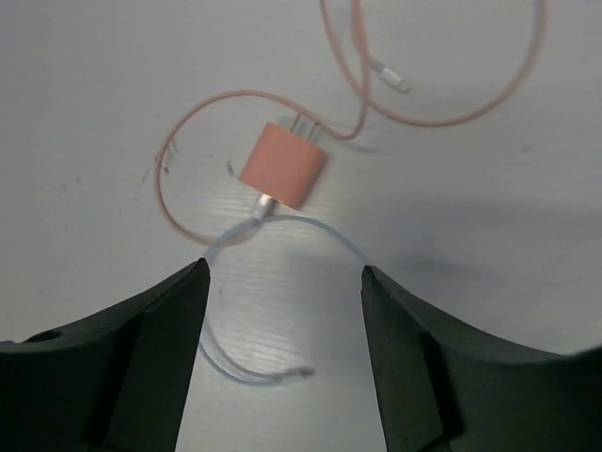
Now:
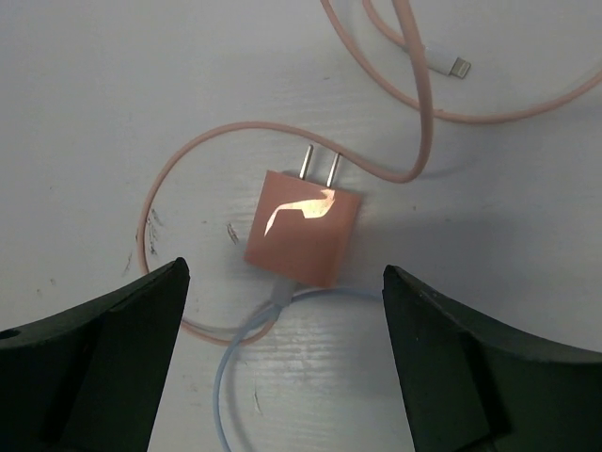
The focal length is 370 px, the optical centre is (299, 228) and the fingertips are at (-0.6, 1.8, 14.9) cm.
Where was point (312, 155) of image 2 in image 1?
[297, 121]
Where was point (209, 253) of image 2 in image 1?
[209, 178]
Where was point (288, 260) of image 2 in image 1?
[270, 181]
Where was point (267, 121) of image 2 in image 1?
[271, 93]
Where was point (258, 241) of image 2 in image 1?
[251, 168]
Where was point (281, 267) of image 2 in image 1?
[265, 189]
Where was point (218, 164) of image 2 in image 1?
[231, 116]
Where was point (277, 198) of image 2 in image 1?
[270, 140]
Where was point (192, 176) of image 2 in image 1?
[209, 121]
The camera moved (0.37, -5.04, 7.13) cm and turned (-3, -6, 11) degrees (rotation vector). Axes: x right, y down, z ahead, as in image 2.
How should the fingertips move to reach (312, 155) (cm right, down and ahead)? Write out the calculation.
Same point in image 1: (297, 121)
Lens distortion: small
Without the rotation = (297, 121) rotated by (3, 6, -11) degrees = (313, 98)
Disparity in y = 98 - 155 = -57 px
Pixels from centre = 98 - 228 = -130 px
Depth = (focal length * move down - pixels from centre * move ahead) / disparity = (370 * (-5.04) - (-130) * 7.13) / (-57) = (-1864.8 - (-926.9)) / (-57) = -937.9 / (-57) = 16.5 cm
Right of the camera = (x - centre x) * depth / focal length = (312 - 299) * 16.5 / 370 = 0.6 cm
Down from the camera = (y - centre y) * depth / focal length = (155 - 228) * 16.5 / 370 = -3.3 cm
Offset = (right, down, depth) - fingertips = (0.6, -3.3, 16.5) - (-0.6, 1.8, 14.9) = (1.2, -5.1, 1.6) cm
Would closing now pinch that exact spot? no
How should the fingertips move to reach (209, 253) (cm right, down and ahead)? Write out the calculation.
Same point in image 1: (209, 178)
Lens distortion: small
Without the rotation = (209, 178) rotated by (3, 6, -11) degrees = (239, 174)
Disparity in y = 174 - 253 = -79 px
Pixels from centre = 174 - 228 = -54 px
Depth = (focal length * move down - pixels from centre * move ahead) / disparity = (370 * (-5.04) - (-54) * 7.13) / (-79) = (-1864.8 - (-385.02)) / (-79) = -1479.78 / (-79) = 18.7 cm
Right of the camera = (x - centre x) * depth / focal length = (209 - 299) * 18.7 / 370 = -4.5 cm
Down from the camera = (y - centre y) * depth / focal length = (253 - 228) * 18.7 / 370 = 1.3 cm
Offset = (right, down, depth) - fingertips = (-4.5, 1.3, 18.7) - (-0.6, 1.8, 14.9) = (-3.9, -0.5, 3.8) cm
Would closing now pinch that exact spot? no
